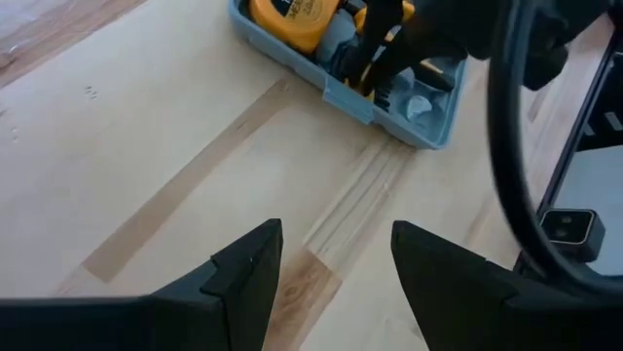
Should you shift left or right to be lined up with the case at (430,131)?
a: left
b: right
b
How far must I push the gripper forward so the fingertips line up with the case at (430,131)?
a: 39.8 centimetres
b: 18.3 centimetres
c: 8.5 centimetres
b
